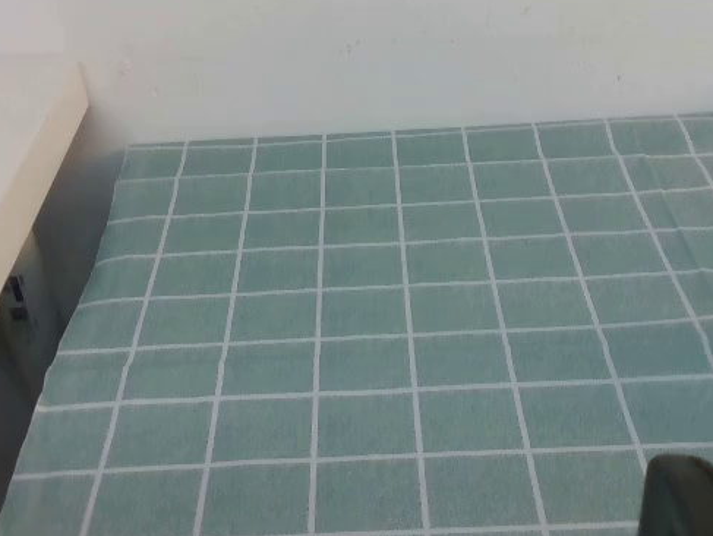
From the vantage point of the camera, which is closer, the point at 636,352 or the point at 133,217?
the point at 636,352

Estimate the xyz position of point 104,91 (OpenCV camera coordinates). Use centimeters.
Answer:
(-16.5, -11.6, 59.6)

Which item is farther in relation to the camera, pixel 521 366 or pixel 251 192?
pixel 251 192

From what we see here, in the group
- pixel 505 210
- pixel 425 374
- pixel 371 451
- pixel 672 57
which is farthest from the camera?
pixel 672 57

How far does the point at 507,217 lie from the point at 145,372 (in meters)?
0.228

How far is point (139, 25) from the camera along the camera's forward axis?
569mm

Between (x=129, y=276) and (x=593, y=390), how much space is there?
0.850 ft

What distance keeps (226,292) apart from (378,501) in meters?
0.164

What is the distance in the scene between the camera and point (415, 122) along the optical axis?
0.616m

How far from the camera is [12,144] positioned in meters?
0.499

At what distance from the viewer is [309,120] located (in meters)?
0.613

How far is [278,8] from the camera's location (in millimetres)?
564

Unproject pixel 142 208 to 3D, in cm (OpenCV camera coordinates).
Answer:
(-13.2, -3.7, 55.5)

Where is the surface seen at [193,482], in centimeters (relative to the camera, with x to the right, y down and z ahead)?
(-7.0, 9.3, 38.5)

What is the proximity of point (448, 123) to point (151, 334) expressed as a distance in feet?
0.873

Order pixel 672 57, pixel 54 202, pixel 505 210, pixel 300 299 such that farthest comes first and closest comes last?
pixel 54 202 > pixel 672 57 > pixel 505 210 > pixel 300 299

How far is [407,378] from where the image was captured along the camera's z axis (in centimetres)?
42.8

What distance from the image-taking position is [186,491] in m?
0.382

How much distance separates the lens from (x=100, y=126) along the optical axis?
0.611m

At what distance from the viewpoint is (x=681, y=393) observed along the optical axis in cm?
41.2

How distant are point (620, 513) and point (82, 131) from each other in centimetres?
43.2

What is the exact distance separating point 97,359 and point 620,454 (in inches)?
10.05

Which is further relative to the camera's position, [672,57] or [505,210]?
[672,57]
